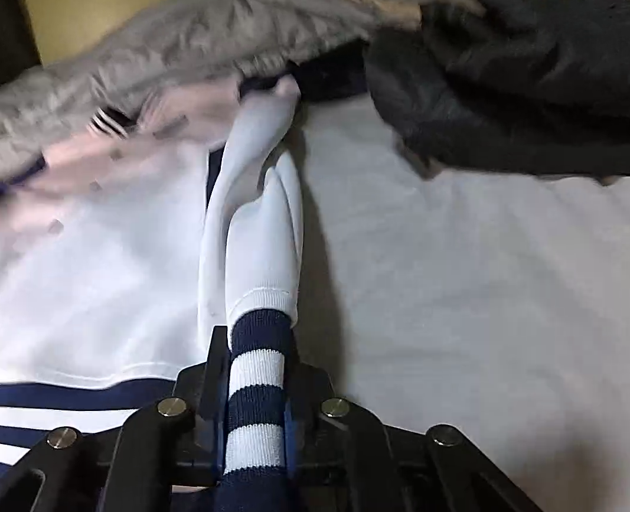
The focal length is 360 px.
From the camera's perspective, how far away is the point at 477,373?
0.125 meters

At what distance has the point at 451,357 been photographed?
0.437 feet

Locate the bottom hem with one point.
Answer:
(60, 414)

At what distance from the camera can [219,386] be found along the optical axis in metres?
0.090

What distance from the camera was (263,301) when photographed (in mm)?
118

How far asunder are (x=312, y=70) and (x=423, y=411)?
0.487 m

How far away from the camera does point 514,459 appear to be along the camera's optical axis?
0.097 metres

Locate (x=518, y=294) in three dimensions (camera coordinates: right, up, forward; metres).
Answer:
(0.092, -0.018, 0.143)

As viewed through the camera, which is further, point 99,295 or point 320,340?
point 99,295

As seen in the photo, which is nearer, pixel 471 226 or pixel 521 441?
pixel 521 441

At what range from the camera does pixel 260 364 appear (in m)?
0.095

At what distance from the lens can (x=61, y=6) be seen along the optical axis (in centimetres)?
73.8

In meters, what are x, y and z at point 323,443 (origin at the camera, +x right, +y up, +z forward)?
(0.003, -0.043, 0.075)

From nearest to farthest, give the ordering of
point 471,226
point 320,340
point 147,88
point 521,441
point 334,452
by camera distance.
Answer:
1. point 334,452
2. point 521,441
3. point 320,340
4. point 471,226
5. point 147,88

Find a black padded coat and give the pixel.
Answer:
[560, 81]

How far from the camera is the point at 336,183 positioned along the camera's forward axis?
0.827 feet

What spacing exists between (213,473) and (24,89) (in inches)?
46.71

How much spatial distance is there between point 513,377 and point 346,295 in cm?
8.6

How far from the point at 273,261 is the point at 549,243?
0.138m
